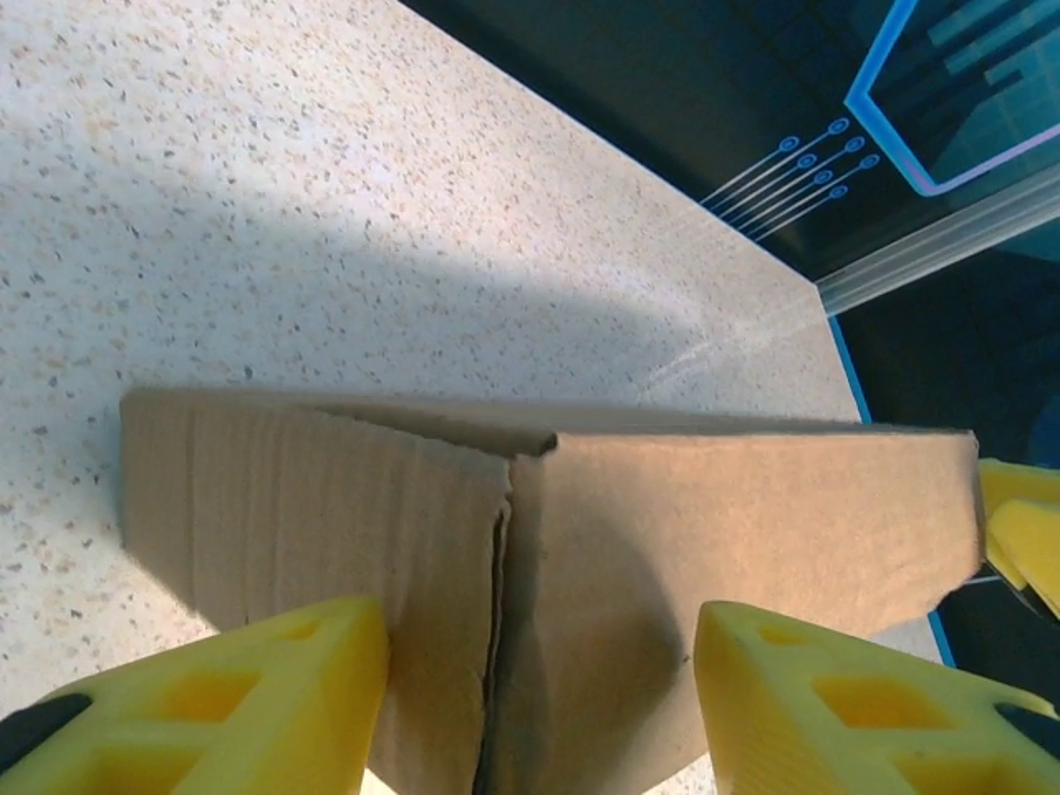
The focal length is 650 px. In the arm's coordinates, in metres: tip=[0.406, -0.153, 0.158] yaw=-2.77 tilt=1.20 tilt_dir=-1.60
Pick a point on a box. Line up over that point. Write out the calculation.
Box: pixel (542, 547)
Spot straight below the gripper: (538, 633)
Gap right in the image ≈ -0.013 m
Gap up in the image ≈ 0.006 m
Image right, in the arm's axes = (cos(yaw), sin(yaw)) = (cos(-2.77), sin(-2.77)) = (-0.932, -0.363)
Image up, in the arm's axes = (-sin(yaw), cos(yaw)) = (0.363, -0.932)
Move = gap right × image right + gap up × image up = -0.013 × (-0.932, -0.363) + 0.006 × (0.363, -0.932) = (0.014, -0.001) m
New position = tip + move = (0.406, -0.153) + (0.014, -0.001) = (0.420, -0.154) m
Distance to move = √(0.014² + (-0.001)²) = 0.014 m
Lined up before the move (within 0.02 m)? 0.014 < 0.02, so yes
